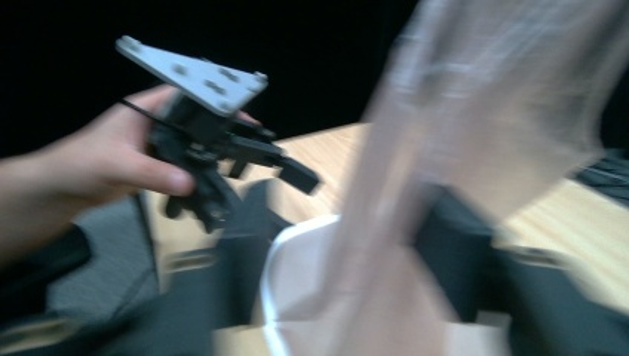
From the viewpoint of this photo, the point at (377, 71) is 5ft away.
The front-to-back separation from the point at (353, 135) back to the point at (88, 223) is 2ft.
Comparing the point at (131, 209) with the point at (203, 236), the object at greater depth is the point at (131, 209).
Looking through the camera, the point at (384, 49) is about 4ft away.
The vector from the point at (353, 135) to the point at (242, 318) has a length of 2ft.
